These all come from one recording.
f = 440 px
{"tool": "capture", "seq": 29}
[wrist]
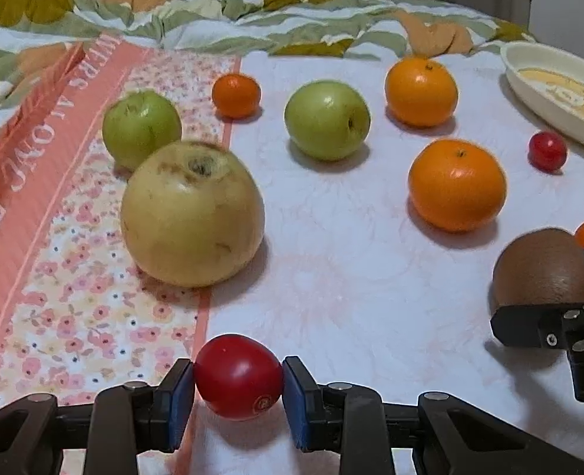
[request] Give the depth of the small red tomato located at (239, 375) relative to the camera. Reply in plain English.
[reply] Approximately 13.8 centimeters.
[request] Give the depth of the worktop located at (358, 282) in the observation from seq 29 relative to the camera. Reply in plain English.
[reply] Its depth is about 22.3 centimeters.
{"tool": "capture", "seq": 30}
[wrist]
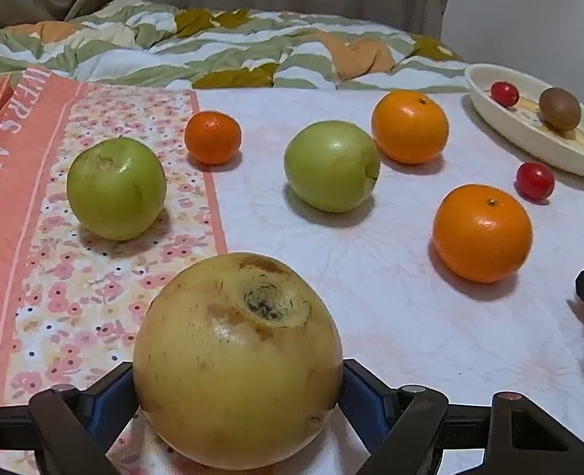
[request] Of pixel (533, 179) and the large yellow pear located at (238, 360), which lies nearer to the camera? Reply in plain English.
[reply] The closer one is the large yellow pear located at (238, 360).
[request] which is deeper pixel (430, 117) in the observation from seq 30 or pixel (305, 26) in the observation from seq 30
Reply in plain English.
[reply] Pixel (305, 26) in the observation from seq 30, I'd say.
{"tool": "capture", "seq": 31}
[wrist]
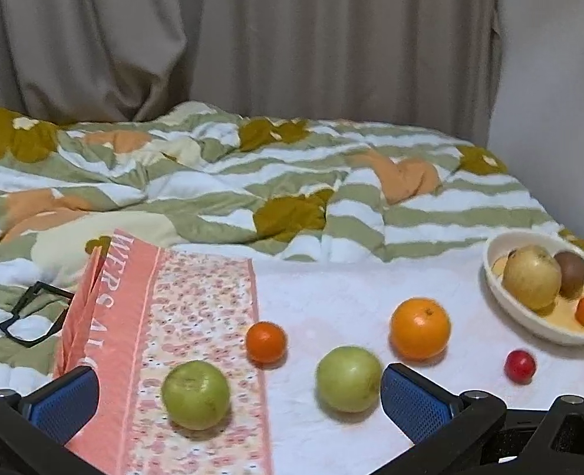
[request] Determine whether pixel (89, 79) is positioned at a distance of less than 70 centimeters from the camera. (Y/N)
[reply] N.
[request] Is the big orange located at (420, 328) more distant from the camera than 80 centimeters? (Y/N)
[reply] N.
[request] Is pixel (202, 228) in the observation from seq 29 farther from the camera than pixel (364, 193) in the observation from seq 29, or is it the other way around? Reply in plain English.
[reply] Pixel (364, 193) in the observation from seq 29, it's more distant.
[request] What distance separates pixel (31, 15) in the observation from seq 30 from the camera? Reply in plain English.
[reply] Its depth is about 105.4 centimeters.
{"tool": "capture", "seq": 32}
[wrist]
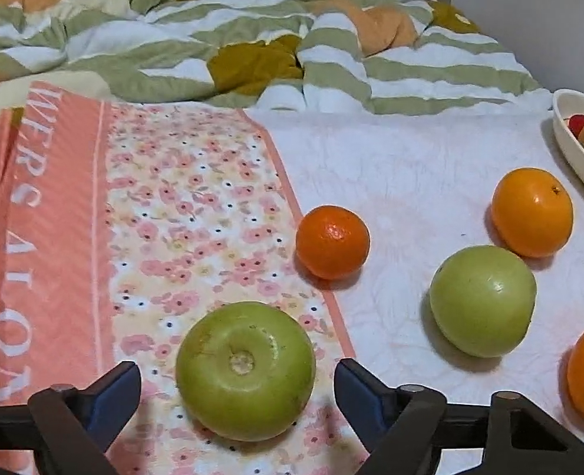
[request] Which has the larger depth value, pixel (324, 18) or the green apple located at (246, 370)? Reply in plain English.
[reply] Pixel (324, 18).
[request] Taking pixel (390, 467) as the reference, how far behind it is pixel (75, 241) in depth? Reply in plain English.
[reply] 14.3 centimeters, approximately.
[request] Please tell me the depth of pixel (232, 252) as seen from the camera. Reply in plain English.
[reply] I'd estimate 22.6 centimeters.
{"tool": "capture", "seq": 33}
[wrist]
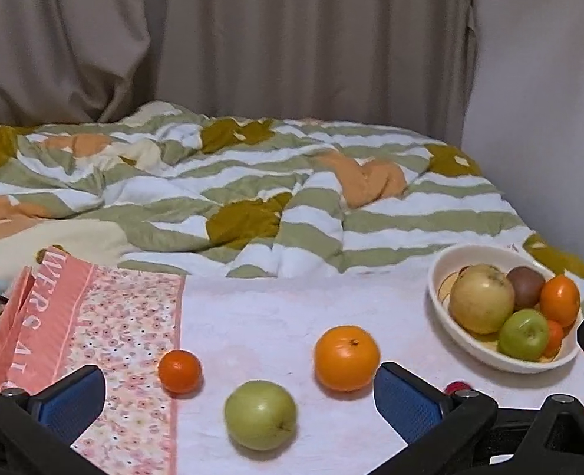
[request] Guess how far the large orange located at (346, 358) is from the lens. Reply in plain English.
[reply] 35.1 centimeters from the camera.
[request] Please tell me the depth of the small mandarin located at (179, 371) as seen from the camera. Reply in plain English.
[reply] I'd estimate 34.1 centimeters.
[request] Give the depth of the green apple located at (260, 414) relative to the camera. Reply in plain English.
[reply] Around 29.6 centimeters.
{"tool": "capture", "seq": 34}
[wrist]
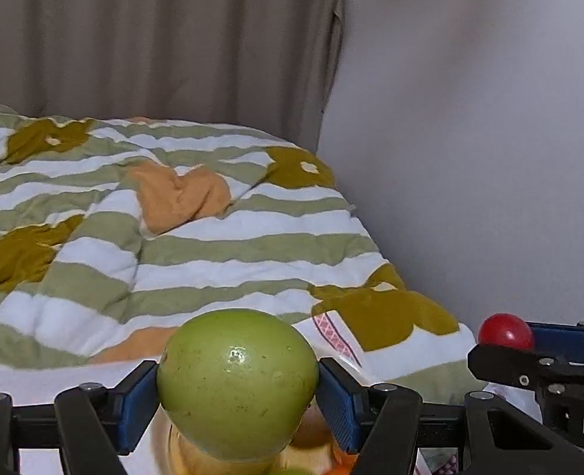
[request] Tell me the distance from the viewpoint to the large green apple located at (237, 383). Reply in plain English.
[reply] The large green apple located at (237, 383) sits about 12.2 centimeters away.
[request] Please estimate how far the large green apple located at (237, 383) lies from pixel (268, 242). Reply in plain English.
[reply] Best guess: 72.4 centimeters.
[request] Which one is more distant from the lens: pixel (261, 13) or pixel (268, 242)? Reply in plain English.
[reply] The more distant is pixel (261, 13).
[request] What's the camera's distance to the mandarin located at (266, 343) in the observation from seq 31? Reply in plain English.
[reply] Around 36.7 centimeters.
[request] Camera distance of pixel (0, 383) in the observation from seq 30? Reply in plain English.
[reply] Estimated at 15.2 centimeters.
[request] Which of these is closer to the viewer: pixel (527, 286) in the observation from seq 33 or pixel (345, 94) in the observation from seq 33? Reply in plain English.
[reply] Pixel (527, 286) in the observation from seq 33 is the nearer one.
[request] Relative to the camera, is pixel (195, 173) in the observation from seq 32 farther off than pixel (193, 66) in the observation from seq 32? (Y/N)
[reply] N.
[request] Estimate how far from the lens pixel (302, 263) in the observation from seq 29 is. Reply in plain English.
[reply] 23.0 centimeters from the camera.
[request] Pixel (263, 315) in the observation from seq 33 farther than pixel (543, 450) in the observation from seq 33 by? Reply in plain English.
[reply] by 37.0 centimeters
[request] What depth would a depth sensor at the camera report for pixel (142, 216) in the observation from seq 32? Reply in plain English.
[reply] The camera is 23.0 centimeters from pixel (142, 216) in the observation from seq 32.
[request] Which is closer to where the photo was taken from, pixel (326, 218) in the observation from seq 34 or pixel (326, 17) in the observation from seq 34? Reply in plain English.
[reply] Looks like pixel (326, 218) in the observation from seq 34.
